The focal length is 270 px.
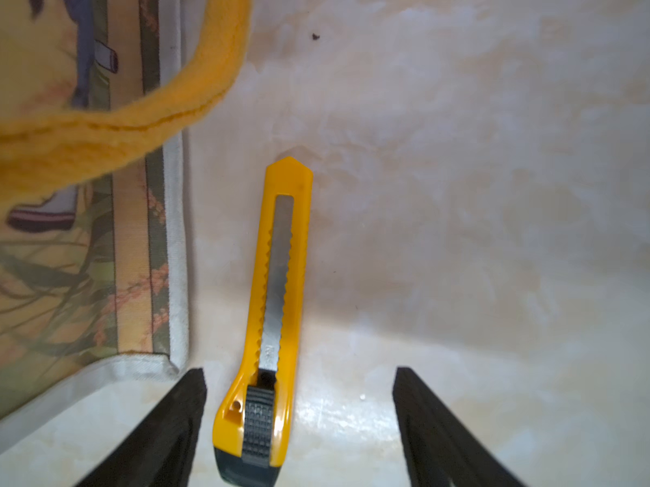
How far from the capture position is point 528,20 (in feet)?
0.43

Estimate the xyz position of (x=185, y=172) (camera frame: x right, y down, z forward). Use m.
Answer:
(-0.078, -0.037, 0.143)

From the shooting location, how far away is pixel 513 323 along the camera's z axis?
0.13 meters

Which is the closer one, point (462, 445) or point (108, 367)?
point (462, 445)

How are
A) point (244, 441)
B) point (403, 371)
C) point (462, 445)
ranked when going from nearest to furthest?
point (462, 445)
point (403, 371)
point (244, 441)

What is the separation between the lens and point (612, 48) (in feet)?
0.42

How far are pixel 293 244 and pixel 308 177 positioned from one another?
3.2cm

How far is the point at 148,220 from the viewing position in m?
0.14

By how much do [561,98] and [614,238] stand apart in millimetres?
61

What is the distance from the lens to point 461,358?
0.14m

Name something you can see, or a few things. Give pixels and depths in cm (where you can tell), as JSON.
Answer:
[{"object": "pouch", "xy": [44, 274]}, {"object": "yellow handle", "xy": [87, 126]}, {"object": "yellow art knife", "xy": [281, 294], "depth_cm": 13.2}]

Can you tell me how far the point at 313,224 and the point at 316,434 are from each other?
0.10 metres

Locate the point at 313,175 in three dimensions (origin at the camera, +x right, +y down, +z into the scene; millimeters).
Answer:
(-7, -33, 138)

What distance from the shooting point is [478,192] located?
0.438ft

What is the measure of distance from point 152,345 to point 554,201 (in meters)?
0.21

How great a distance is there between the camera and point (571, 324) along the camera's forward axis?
0.13 meters

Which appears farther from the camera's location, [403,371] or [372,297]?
[372,297]

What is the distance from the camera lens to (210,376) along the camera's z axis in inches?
5.73
